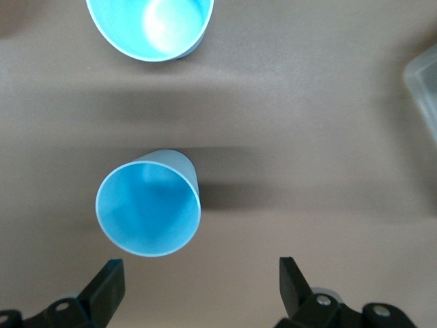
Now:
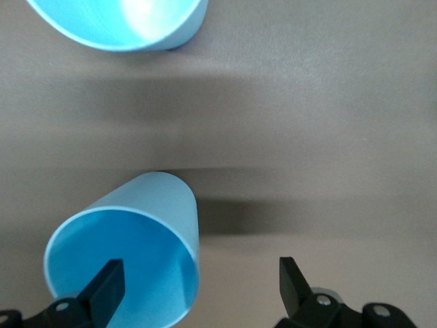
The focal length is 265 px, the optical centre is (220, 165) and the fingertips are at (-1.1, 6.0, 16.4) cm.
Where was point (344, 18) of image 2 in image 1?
[303, 38]
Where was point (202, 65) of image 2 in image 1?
[201, 70]
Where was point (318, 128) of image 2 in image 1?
[286, 117]
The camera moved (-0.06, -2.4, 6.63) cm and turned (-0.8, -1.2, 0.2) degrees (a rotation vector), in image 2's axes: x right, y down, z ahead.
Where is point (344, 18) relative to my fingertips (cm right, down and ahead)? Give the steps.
Match in image 1: (303, 38)
Lens distortion: small
With the camera's turn undone = (303, 38) rotated by (0.8, 1.2, -0.2) degrees = (309, 32)
Shift in x = 309 - 344 = -35 px
Pixels from centre = 309 - 220 = 89 px
Depth = (focal length * move right - pixels from centre * move ahead) / shift = (265 * (-0.06) - 89 * 6.63) / (-35) = (-15.9 - 590.07) / (-35) = -605.97 / (-35) = 17.3 cm
Right of the camera = (x - centre x) * depth / focal length = (344 - 220) * 17.3 / 265 = 8.1 cm
Down from the camera = (y - centre y) * depth / focal length = (18 - 165) * 17.3 / 265 = -9.6 cm
Offset = (right, down, depth) - fingertips = (8.1, -9.6, 17.3) - (-1.1, 6.0, 16.4) = (9.2, -15.6, 0.9) cm
Is that point where the fingertips would close? no
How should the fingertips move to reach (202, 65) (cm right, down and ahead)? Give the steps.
Match in image 1: (201, 70)
Lens distortion: small
With the camera's turn undone = (201, 70) rotated by (0.8, 1.2, -0.2) degrees = (206, 66)
Shift in x = 206 - 202 = 4 px, too small to triangulate
Estimated depth ≈ 18.2 cm
Right of the camera = (x - centre x) * depth / focal length = (202 - 220) * 18.2 / 265 = -1.2 cm
Down from the camera = (y - centre y) * depth / focal length = (65 - 165) * 18.2 / 265 = -6.9 cm
Offset = (right, down, depth) - fingertips = (-1.2, -6.9, 18.2) - (-1.1, 6.0, 16.4) = (-0.1, -12.9, 1.8) cm
Is that point where the fingertips would close? no
